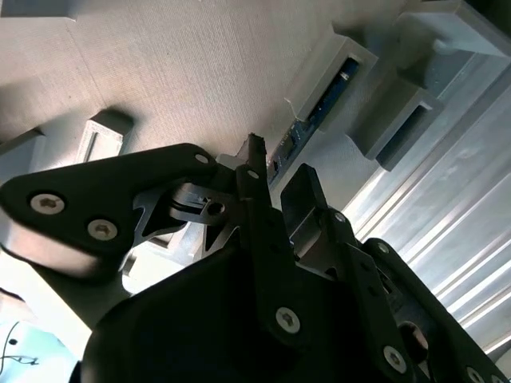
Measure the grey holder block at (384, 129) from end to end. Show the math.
Physical span ≈ 3.4 cm
Opposite edges: (364, 155), (420, 88)
Span in pixels = √((420 - 364)² + (155 - 88)²) = 87 px
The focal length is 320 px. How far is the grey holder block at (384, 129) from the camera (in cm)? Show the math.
Depth = focal length × physical span / span in pixels = 320 × 3.4 / 87 = 12.5 cm
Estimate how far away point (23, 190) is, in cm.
7.1
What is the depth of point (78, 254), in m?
0.067
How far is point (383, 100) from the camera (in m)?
0.143
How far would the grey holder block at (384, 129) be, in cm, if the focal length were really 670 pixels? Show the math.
Depth = focal length × physical span / span in pixels = 670 × 3.4 / 87 = 26.2 cm
